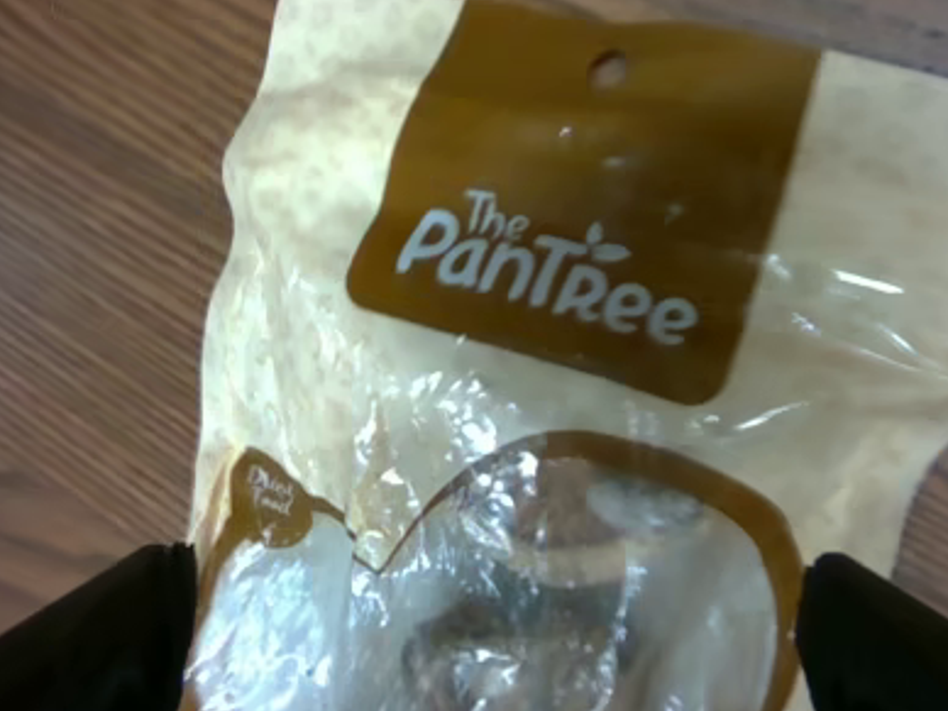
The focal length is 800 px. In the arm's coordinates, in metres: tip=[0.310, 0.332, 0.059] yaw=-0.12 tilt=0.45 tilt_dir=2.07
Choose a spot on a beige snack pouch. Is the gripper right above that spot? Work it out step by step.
Beige snack pouch: pixel (636, 299)
Spot straight below the gripper: (591, 453)
Offset right in the image ≈ 0.009 m
Offset up in the image ≈ 0.031 m
Image right, in the arm's axes = (cos(yaw), sin(yaw)) = (cos(-0.12), sin(-0.12)) = (0.993, -0.120)
Image up, in the arm's axes = (-sin(yaw), cos(yaw)) = (0.120, 0.993)
Move = offset right · image right + offset up · image up = 0.009 · (0.993, -0.120) + 0.031 · (0.120, 0.993) = (0.013, 0.030) m
Goal = tip + move = (0.310, 0.332) + (0.013, 0.030) = (0.323, 0.362) m
Length of the move = √(0.013² + 0.030²) = 0.033 m
Lined up (within 0.02 m)? 0.033 ≥ 0.02, so no
